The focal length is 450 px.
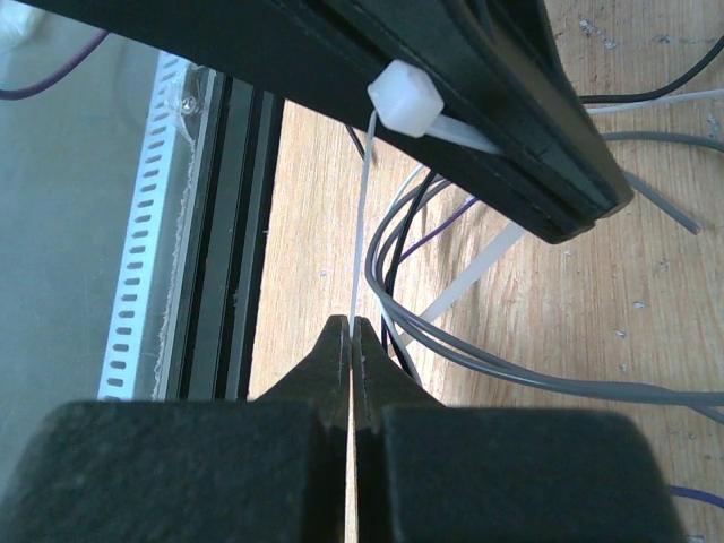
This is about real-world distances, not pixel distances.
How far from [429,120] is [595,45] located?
14.8cm

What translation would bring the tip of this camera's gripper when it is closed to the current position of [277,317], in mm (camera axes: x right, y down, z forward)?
(-39, 4, 80)

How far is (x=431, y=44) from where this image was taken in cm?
6.6

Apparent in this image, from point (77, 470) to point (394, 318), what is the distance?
0.144m

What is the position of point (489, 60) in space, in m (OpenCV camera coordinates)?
(0.019, -0.032, 0.066)

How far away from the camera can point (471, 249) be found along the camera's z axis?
0.183m

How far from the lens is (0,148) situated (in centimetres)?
49.2

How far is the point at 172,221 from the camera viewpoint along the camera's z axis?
0.942 feet

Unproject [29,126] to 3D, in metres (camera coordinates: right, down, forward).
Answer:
(-0.350, -0.155, 0.458)

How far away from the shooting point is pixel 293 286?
228 mm

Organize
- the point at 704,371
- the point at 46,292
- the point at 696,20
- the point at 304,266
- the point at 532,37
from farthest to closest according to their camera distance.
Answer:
the point at 46,292 > the point at 304,266 > the point at 696,20 > the point at 704,371 > the point at 532,37

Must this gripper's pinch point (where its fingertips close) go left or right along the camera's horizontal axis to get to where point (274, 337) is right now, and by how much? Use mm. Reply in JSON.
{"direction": "left", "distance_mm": 41}

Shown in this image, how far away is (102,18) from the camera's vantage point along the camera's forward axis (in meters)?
0.069

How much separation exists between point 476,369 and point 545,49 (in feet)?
0.382

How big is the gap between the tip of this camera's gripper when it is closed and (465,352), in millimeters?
50

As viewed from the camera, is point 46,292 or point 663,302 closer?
point 663,302

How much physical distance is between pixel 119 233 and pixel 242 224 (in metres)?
0.124

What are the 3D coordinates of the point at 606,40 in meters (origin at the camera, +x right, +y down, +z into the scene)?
(0.095, -0.092, 0.172)

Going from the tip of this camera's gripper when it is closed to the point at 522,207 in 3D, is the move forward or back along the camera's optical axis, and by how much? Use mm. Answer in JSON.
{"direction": "back", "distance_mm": 58}

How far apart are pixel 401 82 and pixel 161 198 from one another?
10.77 inches

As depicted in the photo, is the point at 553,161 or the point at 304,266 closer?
the point at 553,161

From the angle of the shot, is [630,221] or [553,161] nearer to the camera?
[553,161]

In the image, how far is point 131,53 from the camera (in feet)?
1.225

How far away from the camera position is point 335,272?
0.216m

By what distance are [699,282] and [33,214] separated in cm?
49.9

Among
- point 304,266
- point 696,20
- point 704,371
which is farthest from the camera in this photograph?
point 304,266

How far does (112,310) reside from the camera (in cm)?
30.5
